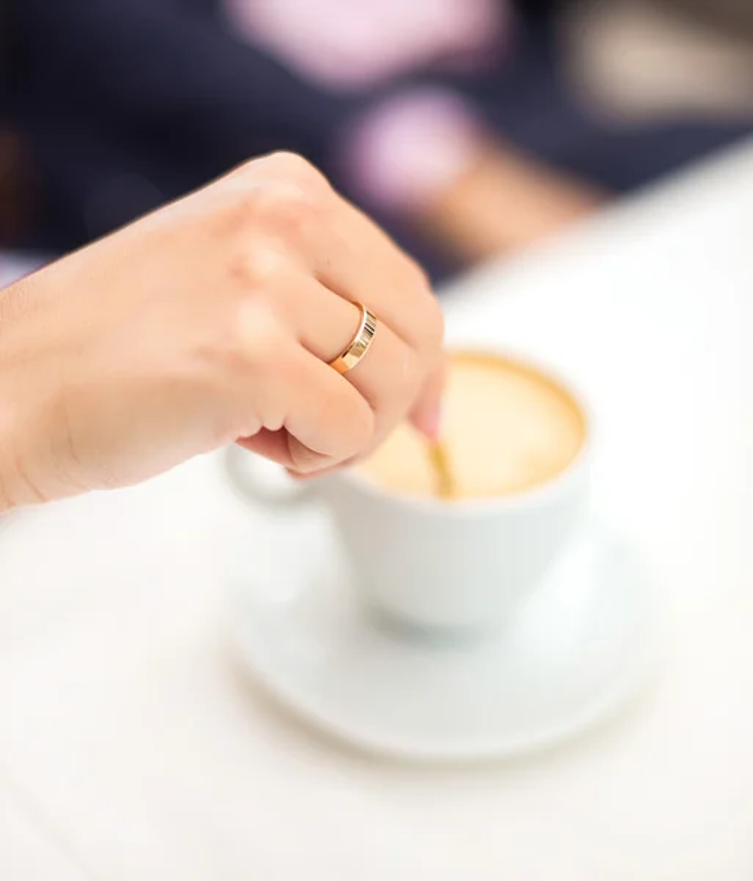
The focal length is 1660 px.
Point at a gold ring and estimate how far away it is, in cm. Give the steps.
Location: (357, 342)
Edges: (341, 373), (372, 314)
Size in the image = √((372 − 341)² + (373 − 314)²) = 67 px
Actual size ≈ 2.0 cm
Depth = focal length × actual size ÷ size in the image = 1660 × 2.0 ÷ 67 = 49.6 cm
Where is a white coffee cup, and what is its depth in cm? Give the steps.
Location: (444, 541)
Edges: (232, 482), (567, 541)
Size in the image = √((567 − 232)² + (541 − 482)²) = 340 px
Actual size ≈ 11.3 cm
Depth = focal length × actual size ÷ size in the image = 1660 × 11.3 ÷ 340 = 55.2 cm
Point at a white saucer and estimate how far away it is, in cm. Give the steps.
Location: (444, 677)
Edges: (238, 642), (646, 662)
Size in the image = √((646 − 238)² + (662 − 642)²) = 408 px
Actual size ≈ 14.1 cm
Depth = focal length × actual size ÷ size in the image = 1660 × 14.1 ÷ 408 = 57.4 cm
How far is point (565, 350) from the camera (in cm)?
74.8
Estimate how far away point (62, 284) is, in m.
0.505
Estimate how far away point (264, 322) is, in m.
0.479
